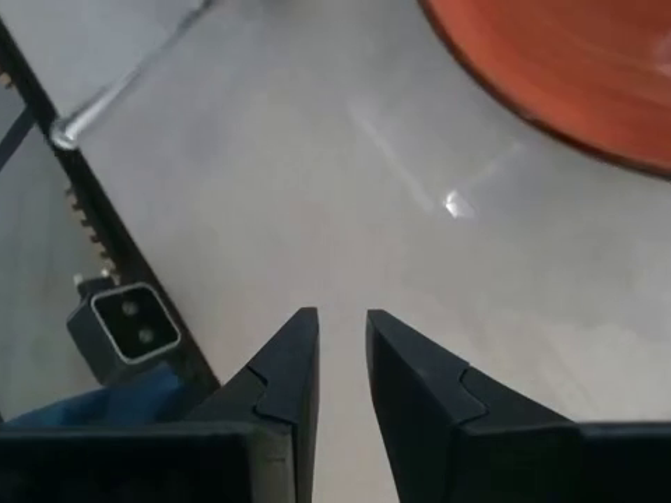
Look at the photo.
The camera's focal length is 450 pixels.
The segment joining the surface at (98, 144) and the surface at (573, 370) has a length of 29.7 centimeters.
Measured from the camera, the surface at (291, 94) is 23.9 centimeters away.
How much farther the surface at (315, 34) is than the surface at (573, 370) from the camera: 3.0 centimeters.
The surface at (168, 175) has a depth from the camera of 27.0 centimeters.
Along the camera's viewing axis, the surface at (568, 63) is 17.6 centimeters out.
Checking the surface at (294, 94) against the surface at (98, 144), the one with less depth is the surface at (294, 94).
